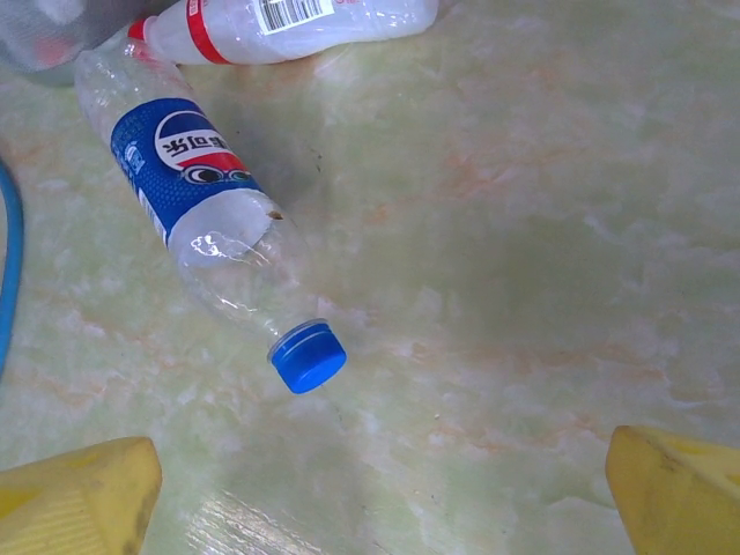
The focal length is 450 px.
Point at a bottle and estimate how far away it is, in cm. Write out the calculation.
Location: (239, 254)
Edges: (166, 244), (254, 179)
Size in the image = √((254 - 166)² + (244 - 179)²) = 109 px
Real size ≈ 5.3 cm
Distance from the camera = focal length × real size / size in the image = 450 × 5.3 / 109 = 21.9 cm
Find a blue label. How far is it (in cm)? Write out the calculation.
Location: (174, 155)
Edges: (133, 185), (220, 135)
Size in the image = √((220 - 133)² + (185 - 135)²) = 100 px
Real size ≈ 5.2 cm
Distance from the camera = focal length × real size / size in the image = 450 × 5.2 / 100 = 23.4 cm
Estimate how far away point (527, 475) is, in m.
0.197
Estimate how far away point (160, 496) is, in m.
0.241
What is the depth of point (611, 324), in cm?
20.3
